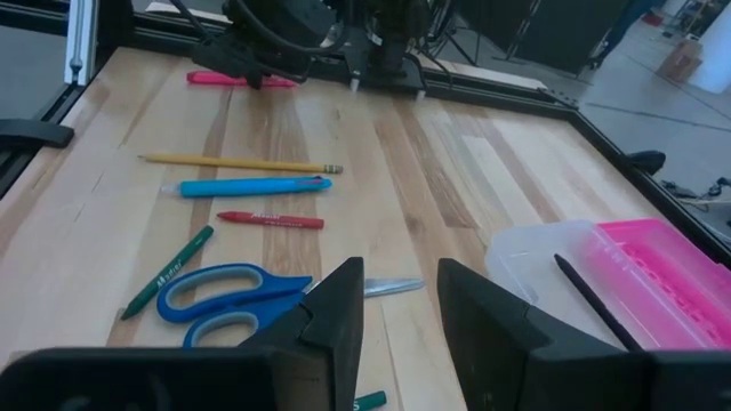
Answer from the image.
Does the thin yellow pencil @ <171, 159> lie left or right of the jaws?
Left, judging by the image.

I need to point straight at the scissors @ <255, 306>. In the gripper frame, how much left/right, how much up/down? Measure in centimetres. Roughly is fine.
Aligning the claw with the scissors @ <255, 306> in the gripper's own frame takes 9 centimetres to the left and 9 centimetres down.

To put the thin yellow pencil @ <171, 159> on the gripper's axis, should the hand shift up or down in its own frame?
Shift down.

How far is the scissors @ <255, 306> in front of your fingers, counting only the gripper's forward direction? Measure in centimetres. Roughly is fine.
11 centimetres forward.

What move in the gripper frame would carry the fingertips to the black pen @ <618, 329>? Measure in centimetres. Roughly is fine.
Using the gripper's own axes, the move from the fingertips to the black pen @ <618, 329> is 21 centimetres to the right, 15 centimetres down and 16 centimetres forward.

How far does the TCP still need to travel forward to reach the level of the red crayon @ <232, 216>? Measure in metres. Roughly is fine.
Close to 0.19 metres.

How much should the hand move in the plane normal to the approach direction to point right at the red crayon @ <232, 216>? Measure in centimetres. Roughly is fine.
You'd move 12 centimetres to the left and 6 centimetres down.

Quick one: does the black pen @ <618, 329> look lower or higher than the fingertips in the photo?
The black pen @ <618, 329> is lower in the photo.

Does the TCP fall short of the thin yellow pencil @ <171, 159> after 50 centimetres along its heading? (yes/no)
No.

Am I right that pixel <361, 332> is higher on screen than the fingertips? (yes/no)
No.

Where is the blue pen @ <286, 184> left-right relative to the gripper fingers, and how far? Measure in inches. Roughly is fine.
I'd say 3 inches to the left.

